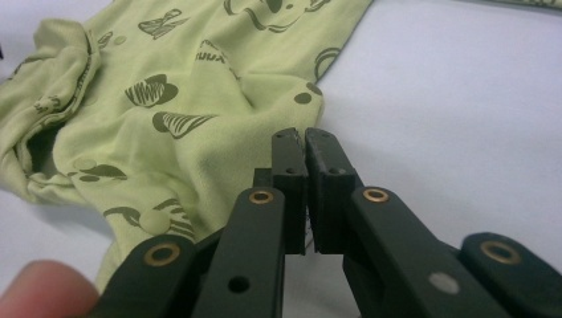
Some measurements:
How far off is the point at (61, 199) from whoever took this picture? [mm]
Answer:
About 136 mm
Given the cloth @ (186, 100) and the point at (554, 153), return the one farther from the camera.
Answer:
The cloth @ (186, 100)
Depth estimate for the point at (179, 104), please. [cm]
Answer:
About 16.4 cm
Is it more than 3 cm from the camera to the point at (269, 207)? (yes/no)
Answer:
Yes
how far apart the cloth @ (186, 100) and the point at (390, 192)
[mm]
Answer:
About 126 mm
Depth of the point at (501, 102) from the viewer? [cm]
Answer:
About 12.6 cm
